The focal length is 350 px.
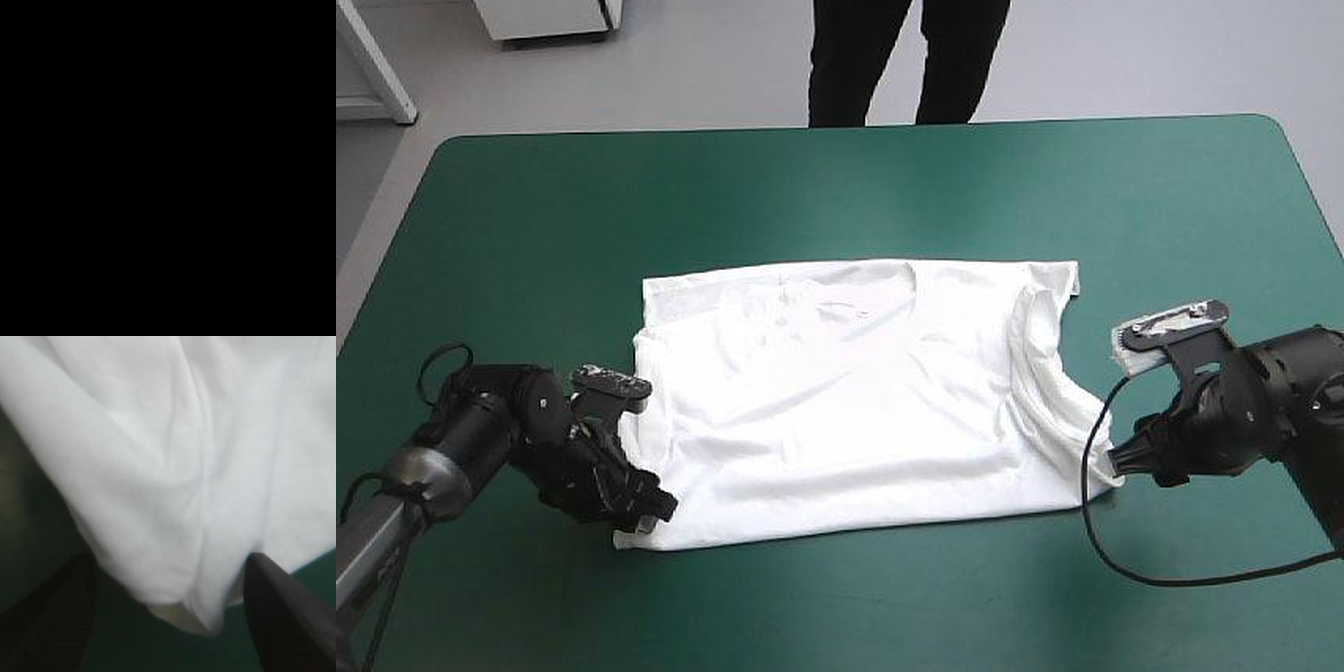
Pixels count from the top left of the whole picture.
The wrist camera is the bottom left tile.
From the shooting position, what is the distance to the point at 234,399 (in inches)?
4.37

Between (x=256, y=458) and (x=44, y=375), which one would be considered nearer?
(x=44, y=375)

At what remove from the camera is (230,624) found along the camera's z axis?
0.151 m

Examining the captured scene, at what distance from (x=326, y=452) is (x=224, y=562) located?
2.38 inches

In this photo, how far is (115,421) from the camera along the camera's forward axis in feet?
0.324

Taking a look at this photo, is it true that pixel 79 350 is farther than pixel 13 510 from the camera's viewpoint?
No

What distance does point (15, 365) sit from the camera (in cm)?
9.0

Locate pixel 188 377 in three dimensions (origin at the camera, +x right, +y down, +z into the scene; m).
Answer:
(0.006, -0.039, 0.104)

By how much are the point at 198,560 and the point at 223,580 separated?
1.2 centimetres

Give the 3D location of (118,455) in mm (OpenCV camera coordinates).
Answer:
(-13, -13, 93)

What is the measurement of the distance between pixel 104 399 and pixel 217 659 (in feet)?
0.403

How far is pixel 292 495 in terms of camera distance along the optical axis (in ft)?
0.439

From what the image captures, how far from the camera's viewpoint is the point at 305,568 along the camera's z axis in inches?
5.90

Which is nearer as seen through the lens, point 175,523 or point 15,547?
point 175,523

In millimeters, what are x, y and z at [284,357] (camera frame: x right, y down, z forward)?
(40, -50, 117)

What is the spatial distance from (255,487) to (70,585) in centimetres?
6.7

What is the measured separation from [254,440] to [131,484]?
0.049m

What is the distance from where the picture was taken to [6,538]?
131mm

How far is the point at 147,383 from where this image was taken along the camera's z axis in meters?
0.102

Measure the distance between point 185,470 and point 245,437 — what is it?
0.028 meters

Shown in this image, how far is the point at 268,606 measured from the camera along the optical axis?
9.7cm

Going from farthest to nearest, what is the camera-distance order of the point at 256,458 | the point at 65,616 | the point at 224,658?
the point at 224,658
the point at 256,458
the point at 65,616

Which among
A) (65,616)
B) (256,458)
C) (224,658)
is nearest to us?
(65,616)
